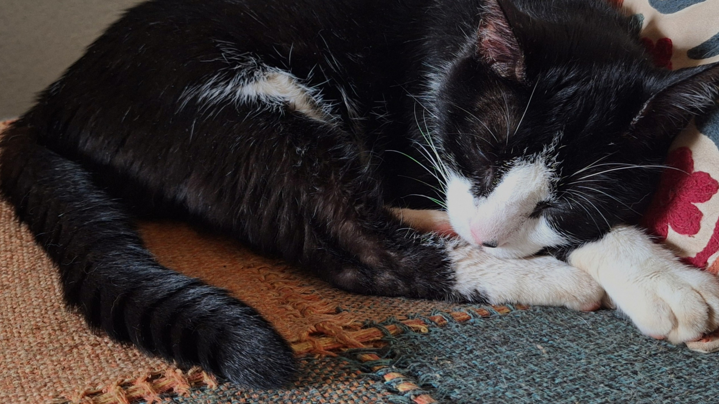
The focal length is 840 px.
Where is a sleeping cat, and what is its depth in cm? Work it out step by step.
Location: (360, 149)
Opposite edges: (3, 159), (711, 99)
Apparent size = √((711 - 3)² + (159 - 99)²) = 711 px
True size ≈ 48.5 cm
Depth = focal length × true size / apparent size = 840 × 48.5 / 711 = 57.3 cm
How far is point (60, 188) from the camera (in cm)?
56.3
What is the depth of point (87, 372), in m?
0.457
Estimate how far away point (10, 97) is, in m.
1.192
